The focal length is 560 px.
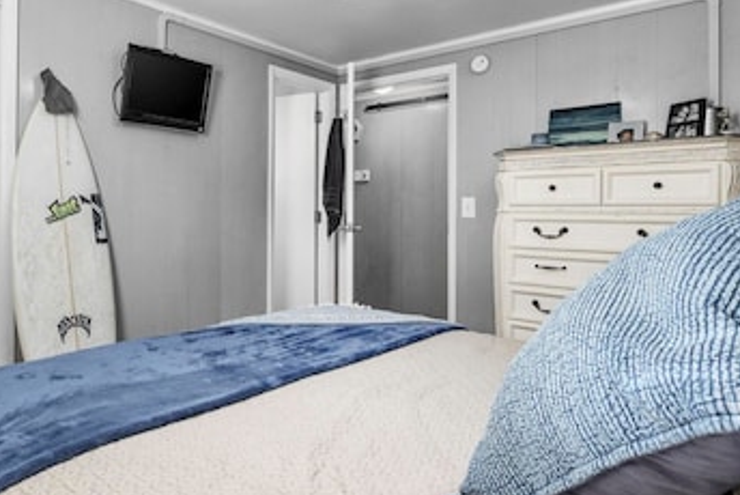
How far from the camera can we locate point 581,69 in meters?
3.62

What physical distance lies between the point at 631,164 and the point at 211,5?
2377 mm

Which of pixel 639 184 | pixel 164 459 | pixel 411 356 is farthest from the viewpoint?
pixel 639 184

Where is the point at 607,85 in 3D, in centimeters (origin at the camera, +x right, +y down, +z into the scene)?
(133, -96, 356)

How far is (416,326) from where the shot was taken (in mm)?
2023

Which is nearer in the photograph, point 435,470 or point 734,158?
point 435,470

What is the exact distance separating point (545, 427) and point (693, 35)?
3.30 metres

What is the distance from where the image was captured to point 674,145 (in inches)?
114

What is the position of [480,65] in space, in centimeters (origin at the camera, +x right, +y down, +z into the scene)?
(69, -123, 391)

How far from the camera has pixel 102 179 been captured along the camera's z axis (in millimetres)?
2837

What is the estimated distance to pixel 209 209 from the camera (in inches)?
138

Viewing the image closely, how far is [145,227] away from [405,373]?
2180mm

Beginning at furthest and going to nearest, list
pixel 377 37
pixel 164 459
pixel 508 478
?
pixel 377 37 → pixel 164 459 → pixel 508 478

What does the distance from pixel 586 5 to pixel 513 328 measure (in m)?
1.90

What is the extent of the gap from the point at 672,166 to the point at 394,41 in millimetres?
1921

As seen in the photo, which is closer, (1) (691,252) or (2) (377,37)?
(1) (691,252)

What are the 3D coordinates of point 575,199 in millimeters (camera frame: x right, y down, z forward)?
(1001, -262, 3126)

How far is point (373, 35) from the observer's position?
380cm

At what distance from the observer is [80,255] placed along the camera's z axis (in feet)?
8.68

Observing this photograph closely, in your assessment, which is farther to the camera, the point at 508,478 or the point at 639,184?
the point at 639,184

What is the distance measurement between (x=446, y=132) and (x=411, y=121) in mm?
342

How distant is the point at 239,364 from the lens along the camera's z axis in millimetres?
1443

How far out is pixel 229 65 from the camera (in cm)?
356
